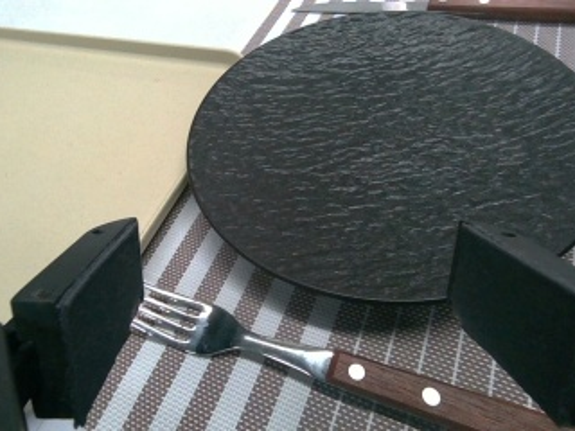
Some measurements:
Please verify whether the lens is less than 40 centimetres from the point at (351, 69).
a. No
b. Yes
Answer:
b
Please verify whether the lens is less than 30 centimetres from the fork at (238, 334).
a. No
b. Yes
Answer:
b
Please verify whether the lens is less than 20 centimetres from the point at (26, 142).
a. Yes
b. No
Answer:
b
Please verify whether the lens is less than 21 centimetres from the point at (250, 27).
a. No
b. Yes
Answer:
a
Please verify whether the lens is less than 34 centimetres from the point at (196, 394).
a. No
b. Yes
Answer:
b
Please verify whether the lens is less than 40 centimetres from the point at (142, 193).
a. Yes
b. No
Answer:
a
